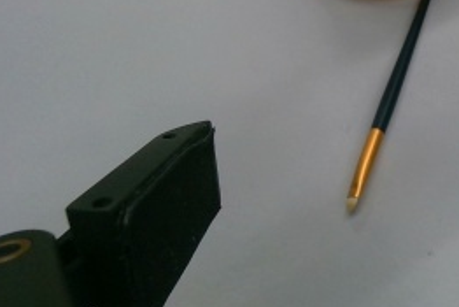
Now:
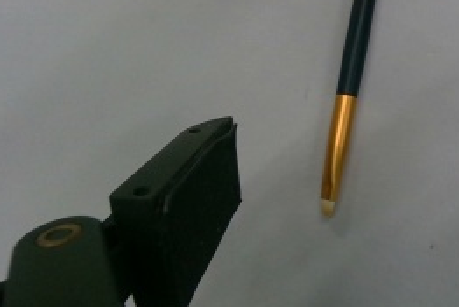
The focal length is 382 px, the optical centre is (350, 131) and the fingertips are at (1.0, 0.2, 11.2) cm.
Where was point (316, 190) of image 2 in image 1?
[344, 193]
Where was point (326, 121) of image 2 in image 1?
[358, 150]
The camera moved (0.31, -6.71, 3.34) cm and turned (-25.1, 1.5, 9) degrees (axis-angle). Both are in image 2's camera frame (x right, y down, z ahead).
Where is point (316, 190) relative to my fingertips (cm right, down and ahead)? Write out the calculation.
In image 1: (344, 193)
Lens distortion: small
With the camera's turn undone = (344, 193) rotated by (25.1, -1.5, -9) degrees = (330, 24)
Disparity in y = 24 - 190 = -166 px
Pixels from centre = 24 - 131 = -107 px
Depth = (focal length * move down - pixels from centre * move ahead) / disparity = (382 * (-6.71) - (-107) * 3.34) / (-166) = (-2563.22 - (-357.38)) / (-166) = -2205.84 / (-166) = 13.3 cm
Right of the camera = (x - centre x) * depth / focal length = (316 - 350) * 13.3 / 382 = -1.2 cm
Down from the camera = (y - centre y) * depth / focal length = (190 - 131) * 13.3 / 382 = 2.1 cm
From the fingertips = (right, down, depth) - fingertips = (-1.2, 2.1, 13.3) - (1.0, 0.2, 11.2) = (-2.2, 1.9, 2.1) cm
Would the fingertips close on that exact spot? no
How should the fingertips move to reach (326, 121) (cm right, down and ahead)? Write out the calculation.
In image 1: (358, 150)
Lens distortion: small
With the camera's turn undone = (358, 150) rotated by (25.1, -1.5, -9) degrees = (337, -25)
Disparity in y = -25 - 121 = -146 px
Pixels from centre = -25 - 131 = -156 px
Depth = (focal length * move down - pixels from centre * move ahead) / disparity = (382 * (-6.71) - (-156) * 3.34) / (-146) = (-2563.22 - (-521.04)) / (-146) = -2042.18 / (-146) = 14.0 cm
Right of the camera = (x - centre x) * depth / focal length = (326 - 350) * 14.0 / 382 = -0.9 cm
Down from the camera = (y - centre y) * depth / focal length = (121 - 131) * 14.0 / 382 = -0.4 cm
From the fingertips = (right, down, depth) - fingertips = (-0.9, -0.4, 14.0) - (1.0, 0.2, 11.2) = (-1.9, -0.6, 2.8) cm
Would the fingertips close on that exact spot? no
